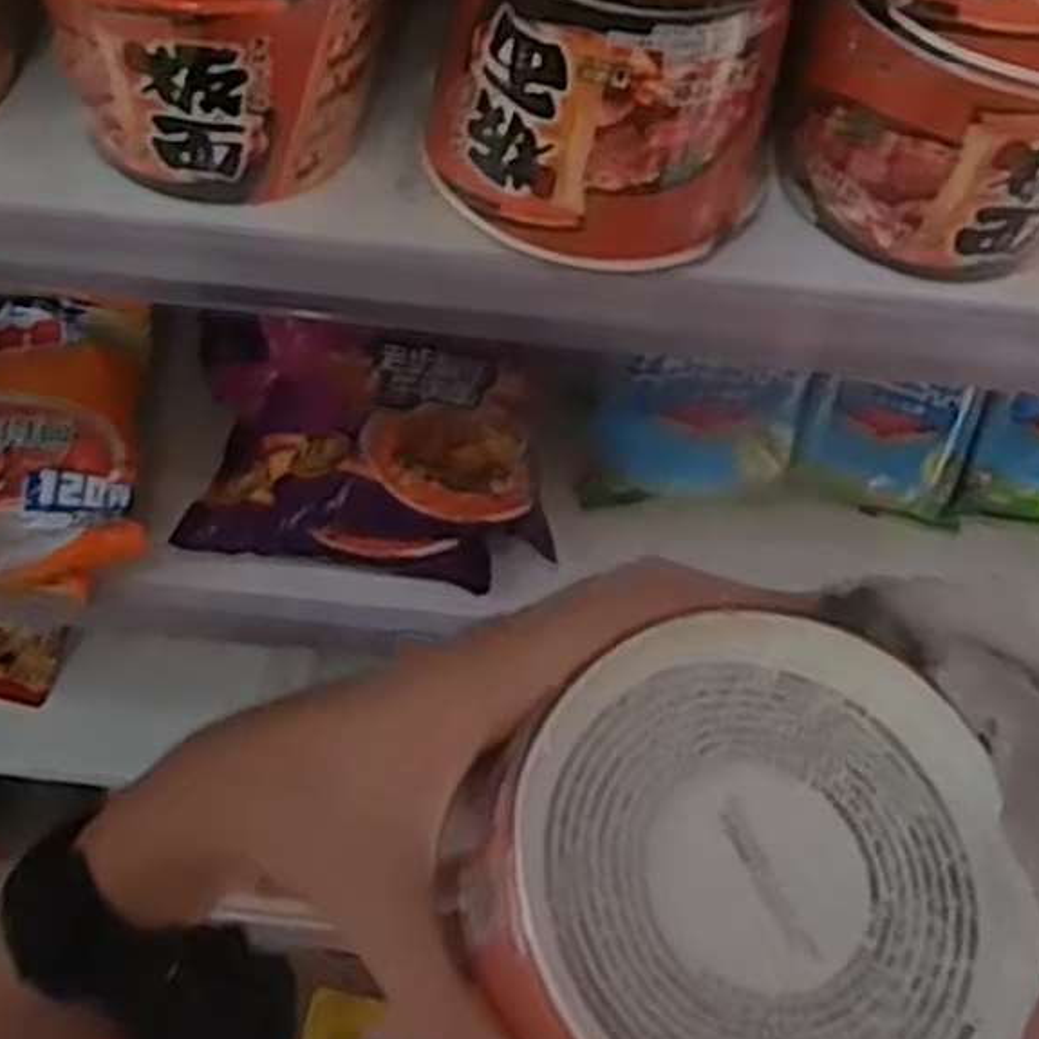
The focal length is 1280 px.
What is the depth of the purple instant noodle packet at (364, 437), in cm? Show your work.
Edge pixels: (194, 499), (555, 555)
Real size: about 20.9 cm
Size in pixels = sqrt((555 - 194)^2 + (555 - 499)^2) = 365 px
Distance from the camera = focal length * real size / size in pixels = 1280 * 20.9 / 365 = 73.3 cm
